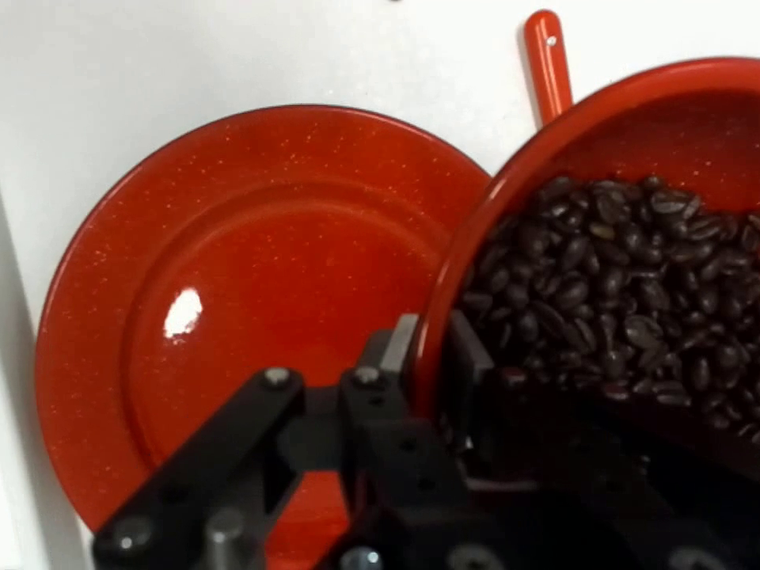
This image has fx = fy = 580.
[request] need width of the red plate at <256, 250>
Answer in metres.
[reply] 0.126 metres
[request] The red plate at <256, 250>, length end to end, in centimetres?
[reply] 22.2 centimetres
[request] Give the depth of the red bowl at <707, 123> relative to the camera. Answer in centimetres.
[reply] 15.3 centimetres
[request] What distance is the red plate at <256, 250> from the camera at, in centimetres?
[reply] 28.9 centimetres
